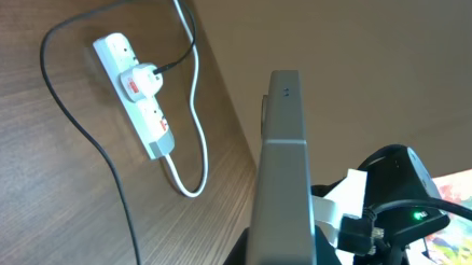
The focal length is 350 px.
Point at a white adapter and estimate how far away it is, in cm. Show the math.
Location: (137, 84)
Endpoints: (113, 33), (171, 150)
Apparent size = √((171 − 113)² + (150 − 33)²) = 131 px
Actual size ≈ 20.3 cm
Distance from the camera = focal length × actual size / apparent size = 350 × 20.3 / 131 = 54.2 cm
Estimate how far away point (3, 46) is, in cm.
37.6
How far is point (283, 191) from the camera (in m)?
0.075
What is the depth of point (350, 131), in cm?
94.8
